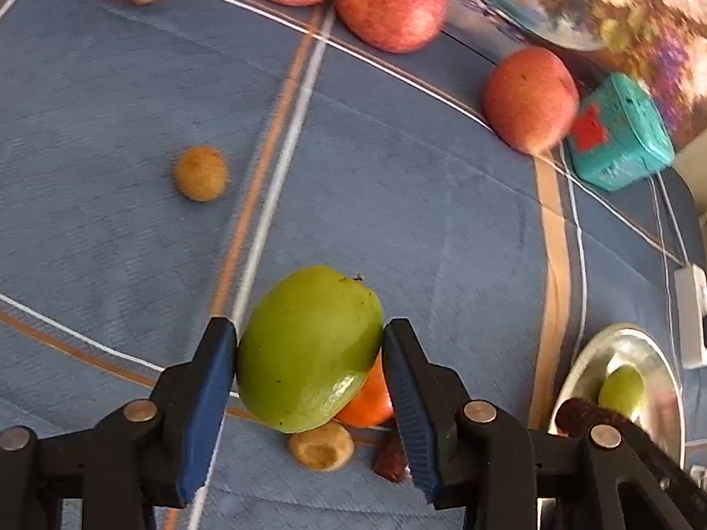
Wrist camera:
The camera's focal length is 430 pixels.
If the gripper traveled in a straight line from the camera to each object, which trip would be longer, the small brown longan at (322, 446) or the green mango? Answer: The small brown longan
If you traced a finger across the picture starting from its right side, would it hit the lone longan at (199, 174) after the small brown longan at (322, 446)? Answer: Yes
Adding atmospheric haze in post, where far objects fade toward gray, which of the orange tangerine at (371, 400) or the green mango would keep more of its original color? Answer: The green mango
Would a small pan to the right move the teal box at (622, 135) closer to the edge of the picture? Answer: No
Suppose the green mango leans over sideways onto the lone longan at (199, 174). Which side of the green mango should be propped, left or right, camera's view? Answer: Left
Would nudging the camera rightward bring the teal box at (622, 135) closer to the middle of the view? Answer: Yes
